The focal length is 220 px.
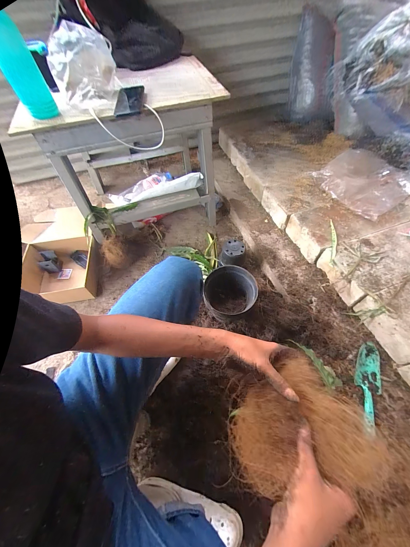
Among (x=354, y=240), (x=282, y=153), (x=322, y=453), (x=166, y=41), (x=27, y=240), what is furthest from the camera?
(x=282, y=153)

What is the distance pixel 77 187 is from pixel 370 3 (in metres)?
1.625

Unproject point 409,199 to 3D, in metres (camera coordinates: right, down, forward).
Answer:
(0.872, -0.314, 0.941)

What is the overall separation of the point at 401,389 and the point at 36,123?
1.227 meters

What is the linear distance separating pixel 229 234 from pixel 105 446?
913 millimetres

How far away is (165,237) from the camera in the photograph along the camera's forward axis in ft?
3.495

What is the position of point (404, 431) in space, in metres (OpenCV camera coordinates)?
(0.527, 0.418, 0.582)

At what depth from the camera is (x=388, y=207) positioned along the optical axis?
0.916 metres

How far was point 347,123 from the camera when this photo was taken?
3.823 feet

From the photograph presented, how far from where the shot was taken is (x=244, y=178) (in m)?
1.197

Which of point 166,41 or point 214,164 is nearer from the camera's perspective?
point 166,41

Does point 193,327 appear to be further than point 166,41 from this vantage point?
No

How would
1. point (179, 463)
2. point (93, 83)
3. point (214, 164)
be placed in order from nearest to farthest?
point (93, 83)
point (179, 463)
point (214, 164)

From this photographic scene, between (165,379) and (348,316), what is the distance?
65.9 cm

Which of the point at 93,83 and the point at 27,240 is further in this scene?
the point at 27,240

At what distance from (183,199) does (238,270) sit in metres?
0.406

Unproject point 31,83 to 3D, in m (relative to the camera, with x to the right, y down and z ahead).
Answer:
(-0.406, -0.444, 0.514)

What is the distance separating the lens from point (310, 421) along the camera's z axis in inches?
12.81

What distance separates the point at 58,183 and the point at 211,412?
1377 mm

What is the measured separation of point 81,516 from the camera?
32.9cm

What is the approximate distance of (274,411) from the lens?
1.154 ft

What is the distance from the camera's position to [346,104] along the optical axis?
108.3 centimetres

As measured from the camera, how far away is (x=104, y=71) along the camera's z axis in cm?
55.8
